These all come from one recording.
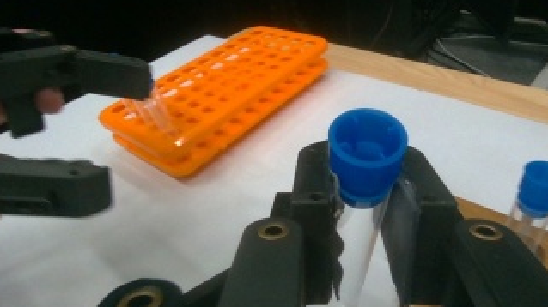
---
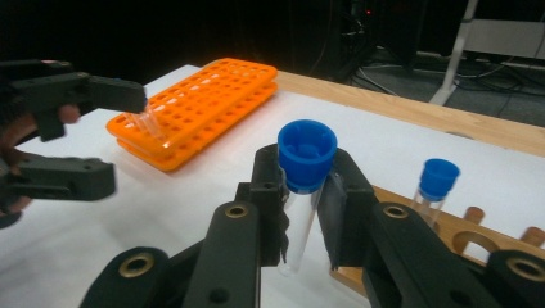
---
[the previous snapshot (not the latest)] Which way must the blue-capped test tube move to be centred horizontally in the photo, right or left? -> Left
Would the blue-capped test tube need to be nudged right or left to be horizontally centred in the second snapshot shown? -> Left
